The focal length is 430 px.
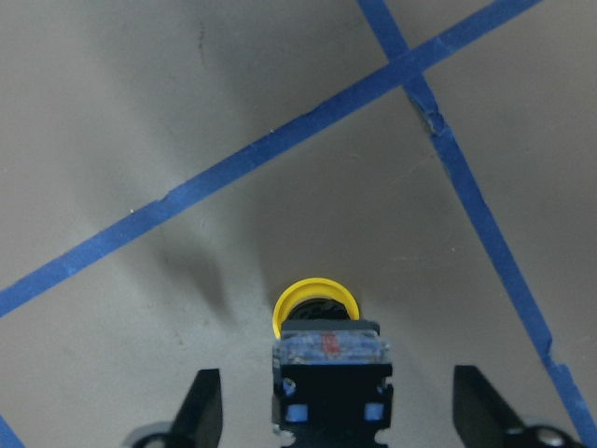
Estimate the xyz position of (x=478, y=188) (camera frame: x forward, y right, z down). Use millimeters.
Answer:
(194, 79, -17)

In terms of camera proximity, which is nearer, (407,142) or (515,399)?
(407,142)

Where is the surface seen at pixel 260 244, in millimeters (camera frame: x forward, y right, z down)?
(193, -18, 8)

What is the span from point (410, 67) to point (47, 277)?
0.599 feet

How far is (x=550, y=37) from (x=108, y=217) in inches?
8.12

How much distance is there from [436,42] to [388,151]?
50 millimetres

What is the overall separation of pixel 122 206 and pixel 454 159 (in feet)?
0.48

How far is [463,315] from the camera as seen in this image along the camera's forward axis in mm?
203

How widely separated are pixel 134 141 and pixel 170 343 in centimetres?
9.1

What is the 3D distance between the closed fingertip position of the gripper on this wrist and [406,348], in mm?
58

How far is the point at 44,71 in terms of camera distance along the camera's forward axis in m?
0.18

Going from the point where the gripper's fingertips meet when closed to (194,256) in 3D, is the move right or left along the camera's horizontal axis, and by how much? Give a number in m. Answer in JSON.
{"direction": "left", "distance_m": 0.060}

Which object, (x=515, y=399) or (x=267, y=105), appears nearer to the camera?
(x=267, y=105)

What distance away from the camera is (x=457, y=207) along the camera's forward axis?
19.5 centimetres

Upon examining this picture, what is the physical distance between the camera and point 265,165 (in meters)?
0.19

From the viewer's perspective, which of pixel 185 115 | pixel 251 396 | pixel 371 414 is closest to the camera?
pixel 371 414

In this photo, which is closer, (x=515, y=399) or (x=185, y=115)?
(x=185, y=115)

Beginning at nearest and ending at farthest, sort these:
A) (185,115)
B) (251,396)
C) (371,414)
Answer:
(371,414), (185,115), (251,396)

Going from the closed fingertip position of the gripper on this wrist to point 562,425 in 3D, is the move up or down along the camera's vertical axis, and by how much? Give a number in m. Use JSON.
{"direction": "down", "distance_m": 0.042}

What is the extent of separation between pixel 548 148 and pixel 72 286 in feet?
0.72

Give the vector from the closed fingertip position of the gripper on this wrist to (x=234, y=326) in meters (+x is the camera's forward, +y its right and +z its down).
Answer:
(0.038, -0.043, -0.011)

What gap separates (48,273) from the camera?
0.623ft

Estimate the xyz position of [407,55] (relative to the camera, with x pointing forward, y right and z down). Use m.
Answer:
(0.184, 0.045, -0.072)

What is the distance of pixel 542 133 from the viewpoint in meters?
0.19

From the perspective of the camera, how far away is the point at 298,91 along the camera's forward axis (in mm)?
184

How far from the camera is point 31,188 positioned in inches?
7.23

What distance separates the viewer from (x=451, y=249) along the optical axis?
198 millimetres
